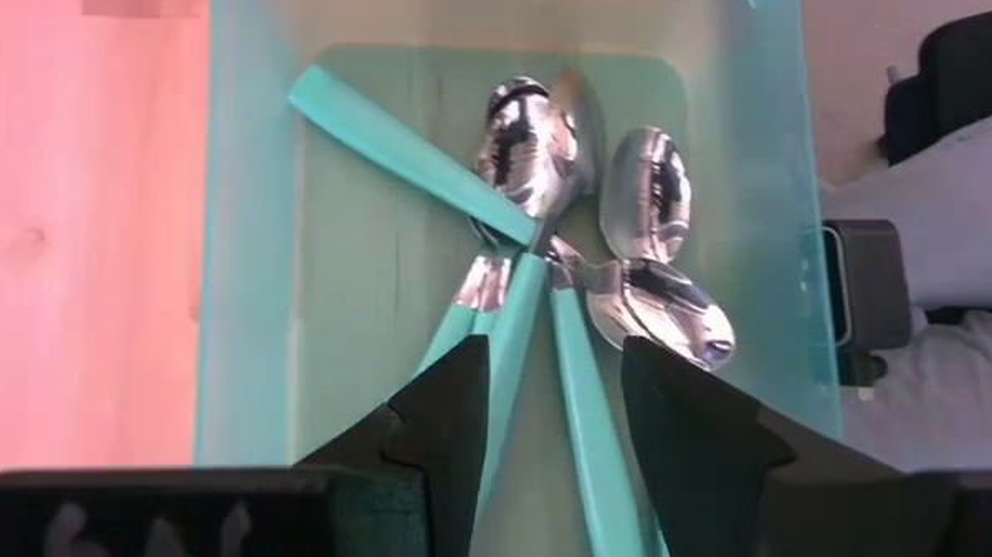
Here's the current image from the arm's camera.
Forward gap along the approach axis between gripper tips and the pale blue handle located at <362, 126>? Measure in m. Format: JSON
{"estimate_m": 0.112}
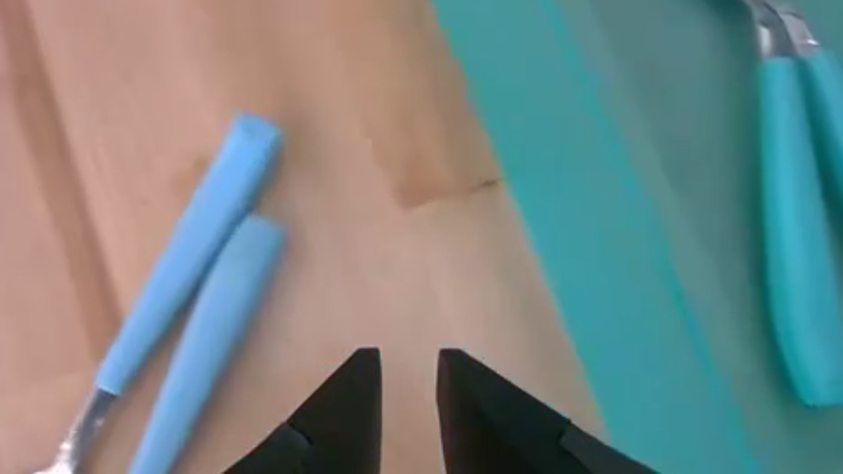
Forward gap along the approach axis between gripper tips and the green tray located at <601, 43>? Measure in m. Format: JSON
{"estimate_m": 0.111}
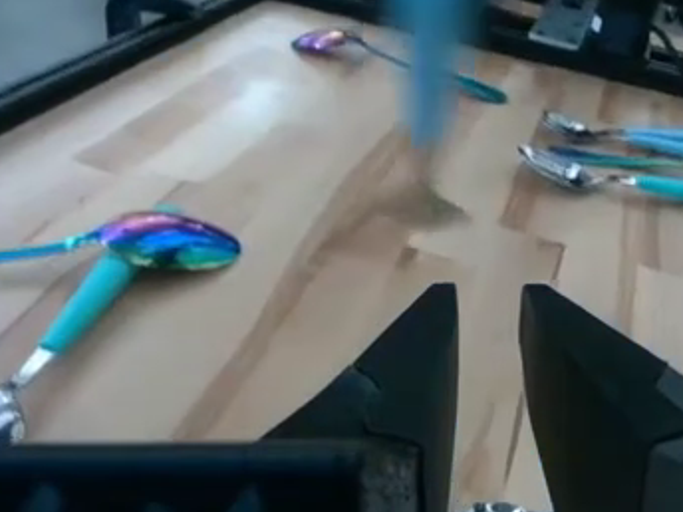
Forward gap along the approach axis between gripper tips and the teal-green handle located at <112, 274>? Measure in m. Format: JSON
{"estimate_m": 0.180}
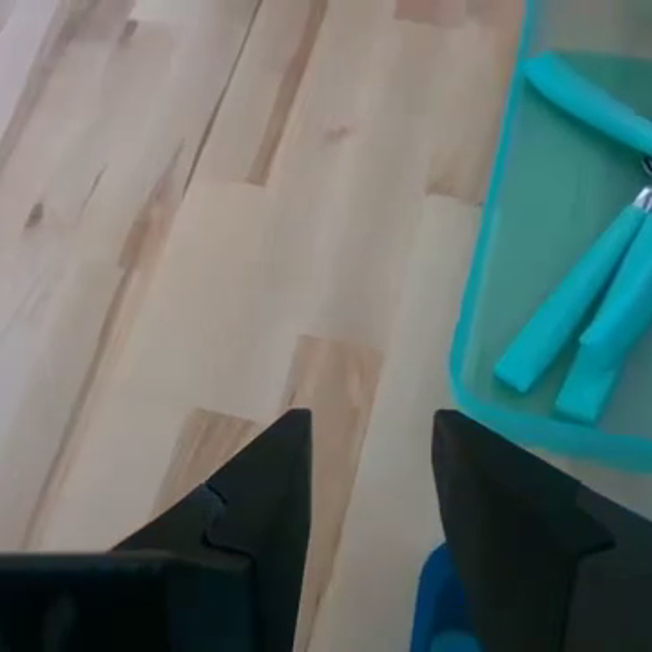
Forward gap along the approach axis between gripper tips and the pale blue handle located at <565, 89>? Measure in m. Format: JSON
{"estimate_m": 0.241}
